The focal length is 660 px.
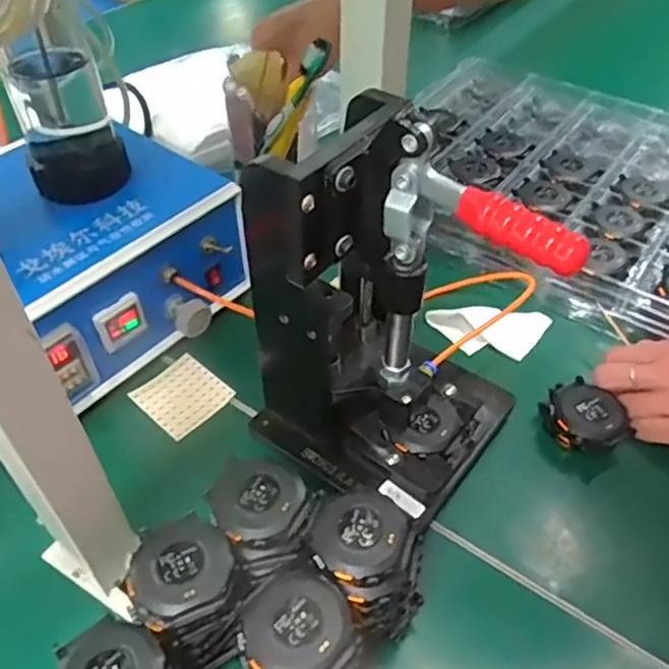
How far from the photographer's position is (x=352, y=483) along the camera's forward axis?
0.416 m

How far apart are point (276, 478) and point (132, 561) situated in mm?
81

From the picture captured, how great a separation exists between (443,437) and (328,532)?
0.125 m

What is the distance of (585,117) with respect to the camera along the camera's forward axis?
28.50 inches

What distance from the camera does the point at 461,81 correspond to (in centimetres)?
75.5

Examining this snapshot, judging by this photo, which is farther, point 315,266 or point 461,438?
point 461,438

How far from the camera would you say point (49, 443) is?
0.927ft

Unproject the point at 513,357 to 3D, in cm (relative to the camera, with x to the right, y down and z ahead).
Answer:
(14.0, 1.8, 51.6)

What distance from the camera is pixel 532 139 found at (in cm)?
66.2

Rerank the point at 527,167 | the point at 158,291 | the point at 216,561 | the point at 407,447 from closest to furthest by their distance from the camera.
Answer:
the point at 216,561
the point at 407,447
the point at 158,291
the point at 527,167

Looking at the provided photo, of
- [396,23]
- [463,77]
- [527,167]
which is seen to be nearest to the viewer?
[396,23]

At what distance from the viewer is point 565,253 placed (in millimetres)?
287

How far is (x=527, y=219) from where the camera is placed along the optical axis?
0.294m

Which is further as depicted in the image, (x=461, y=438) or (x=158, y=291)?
(x=158, y=291)

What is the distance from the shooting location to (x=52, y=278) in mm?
421

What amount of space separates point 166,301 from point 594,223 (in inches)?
14.41

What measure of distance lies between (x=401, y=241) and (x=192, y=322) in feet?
0.688

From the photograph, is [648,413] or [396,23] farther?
[648,413]

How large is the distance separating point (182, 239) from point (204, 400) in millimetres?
118

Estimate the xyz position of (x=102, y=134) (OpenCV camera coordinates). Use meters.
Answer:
(-0.165, -0.142, 0.471)

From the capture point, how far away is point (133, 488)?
16.86 inches

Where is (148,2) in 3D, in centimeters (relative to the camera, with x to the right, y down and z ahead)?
(-50.4, -90.1, 179.6)

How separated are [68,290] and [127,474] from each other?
12.6 centimetres
